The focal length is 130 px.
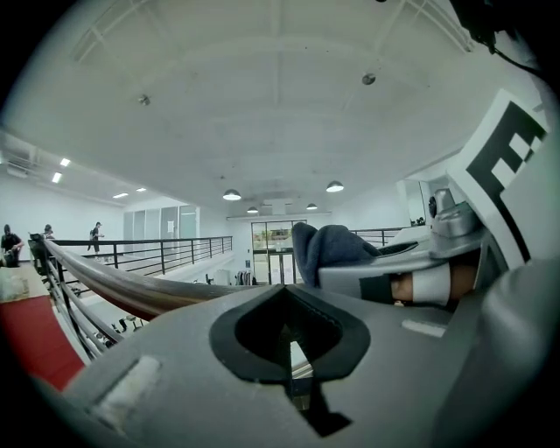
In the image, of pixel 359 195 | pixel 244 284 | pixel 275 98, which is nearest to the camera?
pixel 275 98

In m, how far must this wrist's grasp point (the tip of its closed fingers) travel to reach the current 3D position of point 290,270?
8.399

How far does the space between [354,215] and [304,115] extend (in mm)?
4175

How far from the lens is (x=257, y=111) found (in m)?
2.340

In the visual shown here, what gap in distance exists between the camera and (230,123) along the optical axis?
2.543m

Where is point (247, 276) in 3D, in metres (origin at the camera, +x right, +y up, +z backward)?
(-2.164, -3.199, -7.285)

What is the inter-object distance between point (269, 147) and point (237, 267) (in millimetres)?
6806

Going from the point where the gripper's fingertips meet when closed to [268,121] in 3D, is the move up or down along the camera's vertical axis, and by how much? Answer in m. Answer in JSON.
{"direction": "up", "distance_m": 2.395}

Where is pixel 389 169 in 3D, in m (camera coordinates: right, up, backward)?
(2.722, 1.350, -2.759)

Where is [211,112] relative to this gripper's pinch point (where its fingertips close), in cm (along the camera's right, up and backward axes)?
(-153.1, 233.9, -198.6)

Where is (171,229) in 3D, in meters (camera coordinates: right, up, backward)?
(-4.653, -0.337, -4.484)

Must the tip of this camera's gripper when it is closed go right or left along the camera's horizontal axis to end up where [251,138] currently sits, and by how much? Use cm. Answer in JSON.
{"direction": "left", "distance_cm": 87.4}

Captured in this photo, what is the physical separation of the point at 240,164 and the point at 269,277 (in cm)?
658.0

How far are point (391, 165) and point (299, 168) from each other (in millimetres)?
3007

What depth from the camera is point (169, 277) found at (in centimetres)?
244.3

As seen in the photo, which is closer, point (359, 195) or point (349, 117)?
point (349, 117)

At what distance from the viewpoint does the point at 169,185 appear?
2782 millimetres

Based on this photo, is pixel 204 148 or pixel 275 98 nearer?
pixel 275 98

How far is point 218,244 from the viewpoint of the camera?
6.049 metres

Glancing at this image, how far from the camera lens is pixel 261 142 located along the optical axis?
3317mm

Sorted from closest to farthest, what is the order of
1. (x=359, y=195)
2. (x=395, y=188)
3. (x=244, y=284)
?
(x=395, y=188)
(x=359, y=195)
(x=244, y=284)

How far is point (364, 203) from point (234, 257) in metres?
7.276

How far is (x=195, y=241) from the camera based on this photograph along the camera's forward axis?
172.43 inches

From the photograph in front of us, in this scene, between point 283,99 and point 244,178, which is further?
point 244,178

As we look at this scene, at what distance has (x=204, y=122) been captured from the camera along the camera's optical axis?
89.93 inches

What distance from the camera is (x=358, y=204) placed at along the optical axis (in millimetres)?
4796

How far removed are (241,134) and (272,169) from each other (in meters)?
1.888
